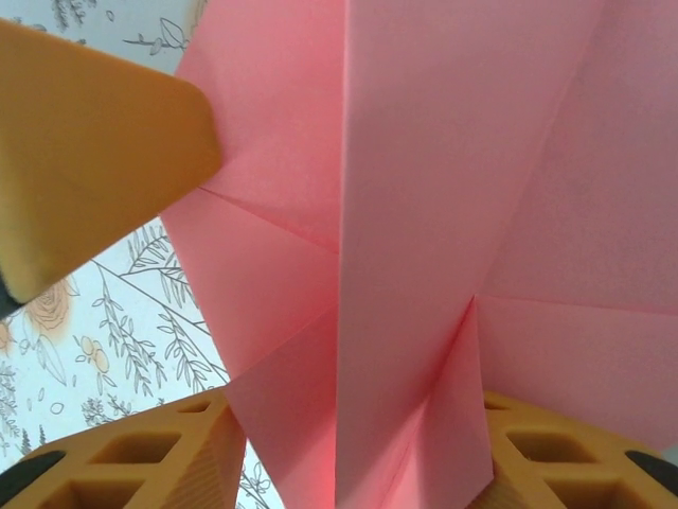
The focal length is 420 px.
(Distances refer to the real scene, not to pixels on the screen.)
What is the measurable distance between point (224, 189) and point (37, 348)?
0.17 m

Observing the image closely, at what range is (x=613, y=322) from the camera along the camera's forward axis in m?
0.08

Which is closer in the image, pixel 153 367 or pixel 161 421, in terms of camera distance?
pixel 161 421

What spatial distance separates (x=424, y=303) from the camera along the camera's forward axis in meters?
0.07

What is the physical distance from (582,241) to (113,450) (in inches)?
3.55

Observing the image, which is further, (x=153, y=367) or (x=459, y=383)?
(x=153, y=367)

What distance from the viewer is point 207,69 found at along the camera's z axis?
0.244 ft

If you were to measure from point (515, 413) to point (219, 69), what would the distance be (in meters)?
0.08

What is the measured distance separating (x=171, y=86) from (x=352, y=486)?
81mm

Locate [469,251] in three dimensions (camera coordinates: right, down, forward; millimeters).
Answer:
(23, 0, 73)

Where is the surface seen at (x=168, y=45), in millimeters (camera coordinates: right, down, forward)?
(-51, -63, 124)

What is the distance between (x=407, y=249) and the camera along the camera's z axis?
0.06m

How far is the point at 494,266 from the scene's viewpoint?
0.274 feet

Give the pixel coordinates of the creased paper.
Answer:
(424, 212)

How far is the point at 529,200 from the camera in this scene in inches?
3.19

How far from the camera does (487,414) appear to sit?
0.08 metres

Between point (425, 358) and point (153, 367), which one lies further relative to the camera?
point (153, 367)

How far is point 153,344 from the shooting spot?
147 millimetres
